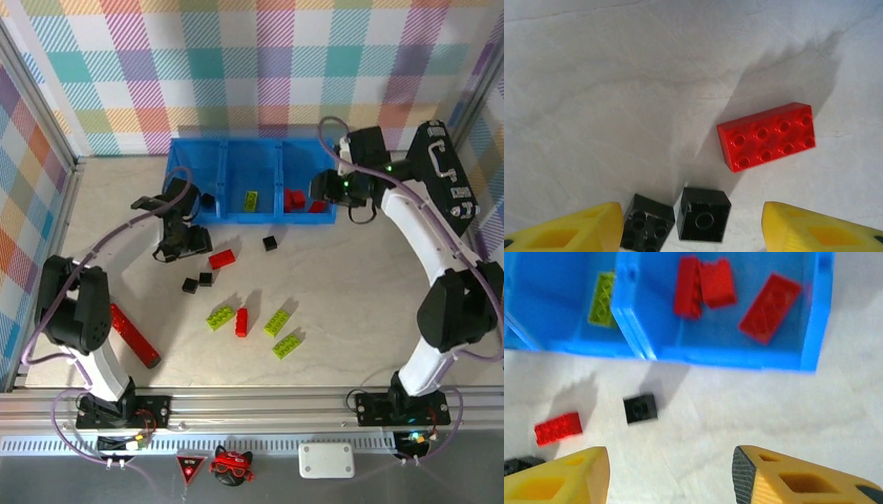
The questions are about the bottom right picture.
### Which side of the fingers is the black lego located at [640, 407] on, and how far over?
3.2 cm left.

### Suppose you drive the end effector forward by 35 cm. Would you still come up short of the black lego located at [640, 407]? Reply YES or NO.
NO.

